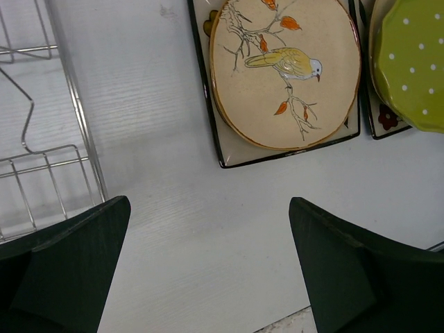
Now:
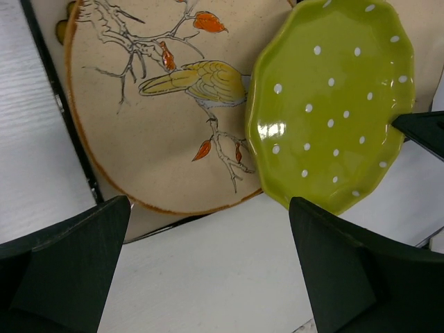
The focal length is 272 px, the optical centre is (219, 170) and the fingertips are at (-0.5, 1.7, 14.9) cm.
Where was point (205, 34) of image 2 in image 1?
[287, 30]
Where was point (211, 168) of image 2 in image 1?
[286, 121]
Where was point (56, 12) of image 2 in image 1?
[204, 15]
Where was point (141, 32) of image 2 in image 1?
[249, 27]
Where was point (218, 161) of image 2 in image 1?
[291, 117]
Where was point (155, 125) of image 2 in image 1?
[252, 87]
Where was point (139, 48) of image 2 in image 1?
[247, 37]
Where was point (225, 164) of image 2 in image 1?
[296, 120]
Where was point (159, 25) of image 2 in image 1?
[260, 24]
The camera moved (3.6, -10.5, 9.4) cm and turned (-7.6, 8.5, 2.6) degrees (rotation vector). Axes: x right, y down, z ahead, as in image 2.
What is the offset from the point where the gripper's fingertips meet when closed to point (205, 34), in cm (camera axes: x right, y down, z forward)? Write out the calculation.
Same point in image 1: (287, 30)
Lens distortion: small
With the camera's turn undone = (287, 30) rotated by (7.6, -8.5, -2.6) degrees = (242, -17)
Disparity in y = -17 - 34 = -51 px
Pixels from centre = -17 - 170 = -187 px
Depth = (focal length * move down - pixels from centre * move ahead) / disparity = (272 * (-10.5) - (-187) * 9.4) / (-51) = (-2856 - (-1757.8)) / (-51) = -1098.2 / (-51) = 21.5 cm
Right of the camera = (x - centre x) * depth / focal length = (205 - 219) * 21.5 / 272 = -1.1 cm
Down from the camera = (y - centre y) * depth / focal length = (34 - 170) * 21.5 / 272 = -10.8 cm
Offset = (right, down, depth) - fingertips = (-1.1, -10.8, 21.5) - (-0.5, 1.7, 14.9) = (-0.6, -12.5, 6.6) cm
Between the fingers? no
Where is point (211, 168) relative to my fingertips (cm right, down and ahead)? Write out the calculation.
Same point in image 1: (286, 121)
Lens distortion: small
With the camera's turn undone = (286, 121) rotated by (7.6, -8.5, -2.6) degrees = (243, 82)
Disparity in y = 82 - 168 = -86 px
Pixels from centre = 82 - 170 = -88 px
Depth = (focal length * move down - pixels from centre * move ahead) / disparity = (272 * (-10.5) - (-88) * 9.4) / (-86) = (-2856 - (-827.2)) / (-86) = -2028.8 / (-86) = 23.6 cm
Right of the camera = (x - centre x) * depth / focal length = (211 - 219) * 23.6 / 272 = -0.7 cm
Down from the camera = (y - centre y) * depth / focal length = (168 - 170) * 23.6 / 272 = -0.2 cm
Offset = (right, down, depth) - fingertips = (-0.7, -0.2, 23.6) - (-0.5, 1.7, 14.9) = (-0.2, -1.9, 8.7) cm
Between the fingers? no
